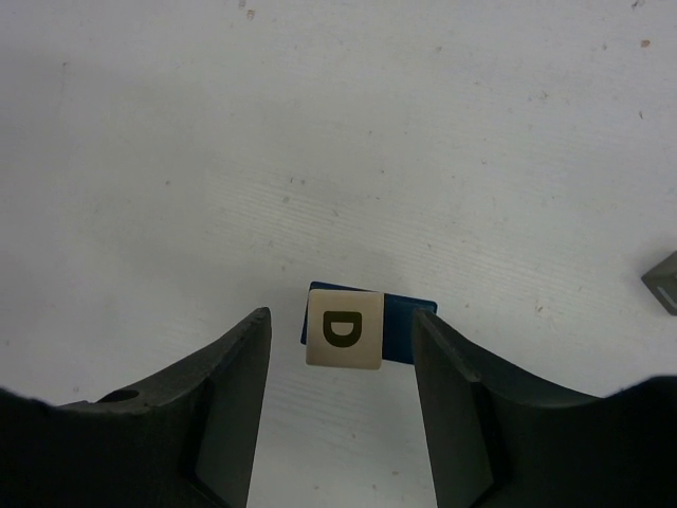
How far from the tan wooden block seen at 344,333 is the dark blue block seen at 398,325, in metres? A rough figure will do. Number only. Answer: 0.03
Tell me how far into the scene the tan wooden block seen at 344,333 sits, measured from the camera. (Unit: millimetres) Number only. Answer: 159
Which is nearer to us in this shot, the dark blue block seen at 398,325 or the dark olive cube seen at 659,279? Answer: dark blue block
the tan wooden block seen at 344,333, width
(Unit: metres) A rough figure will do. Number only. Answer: 0.03
